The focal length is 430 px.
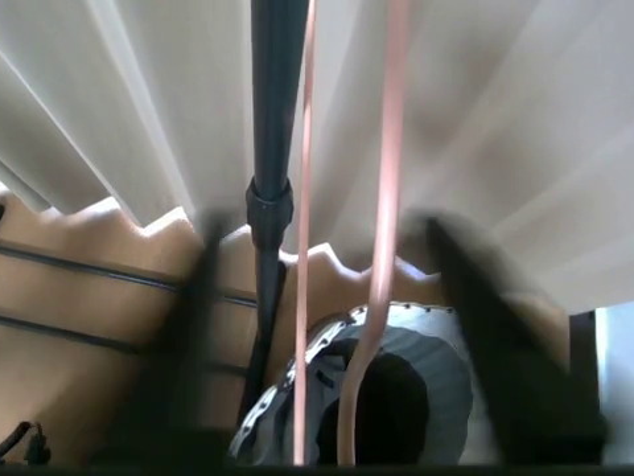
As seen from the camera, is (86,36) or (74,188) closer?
(86,36)

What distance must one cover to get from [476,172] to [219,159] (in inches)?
16.28

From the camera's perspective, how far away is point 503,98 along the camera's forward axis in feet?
1.584

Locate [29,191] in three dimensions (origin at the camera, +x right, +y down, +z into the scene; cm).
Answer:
(-67.7, -11.0, 96.9)

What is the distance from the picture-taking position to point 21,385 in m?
0.945

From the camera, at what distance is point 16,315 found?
0.993 meters

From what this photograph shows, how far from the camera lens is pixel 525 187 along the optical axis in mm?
658

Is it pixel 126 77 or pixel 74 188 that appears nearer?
pixel 126 77

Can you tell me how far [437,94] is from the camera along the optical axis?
48.9 centimetres

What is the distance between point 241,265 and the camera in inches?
43.45

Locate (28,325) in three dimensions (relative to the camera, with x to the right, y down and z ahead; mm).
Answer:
(-689, 210, 982)

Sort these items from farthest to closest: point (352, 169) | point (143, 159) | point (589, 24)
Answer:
point (143, 159)
point (352, 169)
point (589, 24)

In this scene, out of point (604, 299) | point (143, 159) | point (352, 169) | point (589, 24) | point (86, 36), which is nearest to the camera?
point (589, 24)

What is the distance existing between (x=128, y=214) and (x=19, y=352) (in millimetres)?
409

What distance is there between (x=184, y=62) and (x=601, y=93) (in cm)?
46.4

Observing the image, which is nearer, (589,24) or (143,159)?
(589,24)

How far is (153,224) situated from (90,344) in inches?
12.96

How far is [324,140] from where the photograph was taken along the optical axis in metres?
0.608

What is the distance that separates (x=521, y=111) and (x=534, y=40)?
0.358 ft

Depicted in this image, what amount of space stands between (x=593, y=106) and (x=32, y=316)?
1165mm

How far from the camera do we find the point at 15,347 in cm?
97.0

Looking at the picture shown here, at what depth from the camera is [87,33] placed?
53.3 cm

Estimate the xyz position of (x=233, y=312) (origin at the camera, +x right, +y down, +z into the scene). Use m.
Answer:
(-0.210, 0.184, 1.058)
